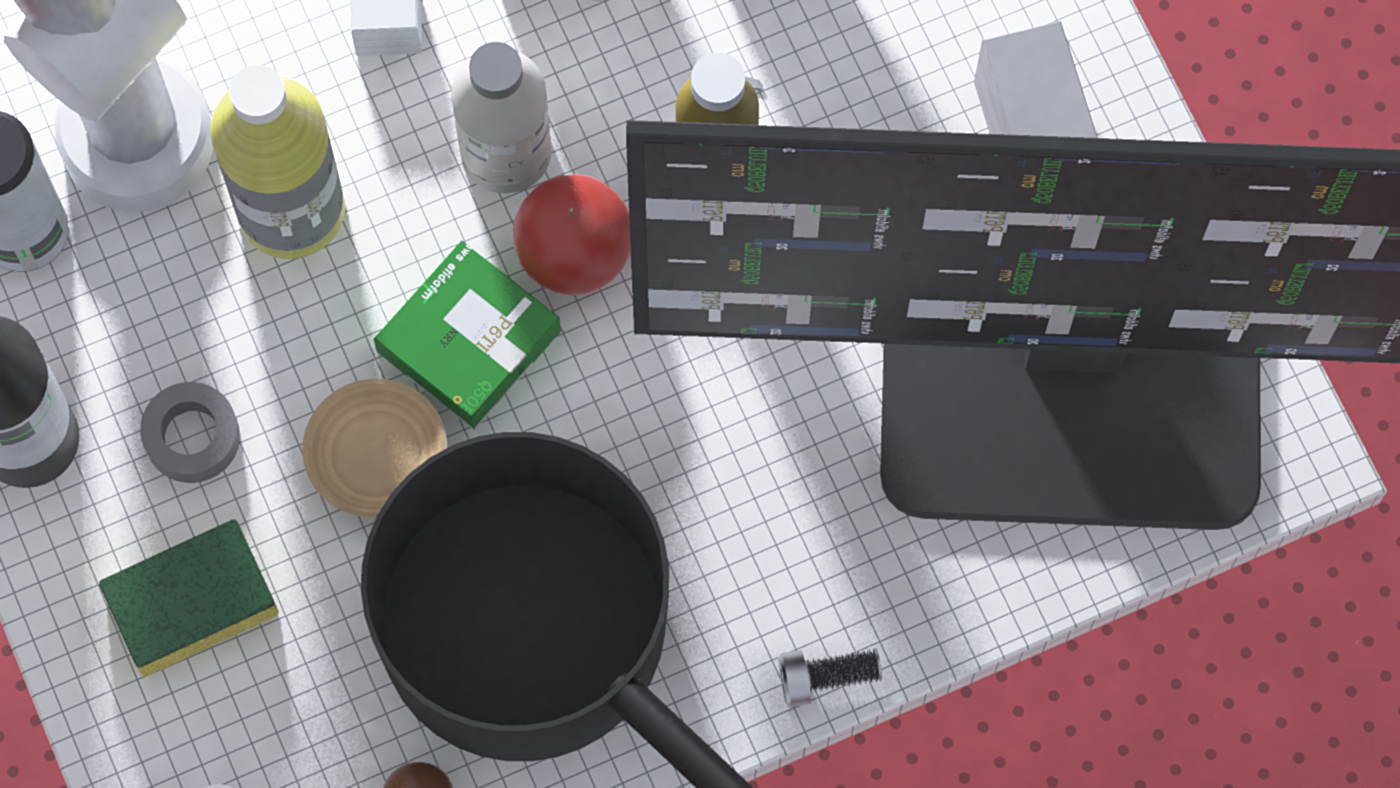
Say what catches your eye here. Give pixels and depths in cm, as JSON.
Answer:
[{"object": "bottle", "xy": [278, 163], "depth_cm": 211.7}, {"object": "box", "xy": [467, 334], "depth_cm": 220.8}]

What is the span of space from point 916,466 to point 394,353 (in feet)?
1.013

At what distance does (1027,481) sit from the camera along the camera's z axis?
220.2 centimetres

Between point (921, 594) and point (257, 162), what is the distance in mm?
452

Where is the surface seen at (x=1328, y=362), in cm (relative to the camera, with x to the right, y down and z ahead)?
(50.5, -2.5, 306.2)

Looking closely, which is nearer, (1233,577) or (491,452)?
(491,452)

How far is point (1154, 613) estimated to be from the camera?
3.001 metres

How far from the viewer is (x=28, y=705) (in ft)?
9.762

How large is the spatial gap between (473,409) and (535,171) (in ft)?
0.504

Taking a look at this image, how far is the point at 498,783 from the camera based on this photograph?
215.9 cm

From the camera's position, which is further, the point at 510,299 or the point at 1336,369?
the point at 1336,369

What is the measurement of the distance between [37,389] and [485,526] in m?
0.275

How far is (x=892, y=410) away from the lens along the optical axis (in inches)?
87.17

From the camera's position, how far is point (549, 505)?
86.72 inches

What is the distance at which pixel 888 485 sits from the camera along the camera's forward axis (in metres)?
2.201

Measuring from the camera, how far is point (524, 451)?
2.145 m

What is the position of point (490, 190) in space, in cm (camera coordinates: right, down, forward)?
(-12.4, -12.1, 226.3)

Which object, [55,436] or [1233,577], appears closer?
[55,436]
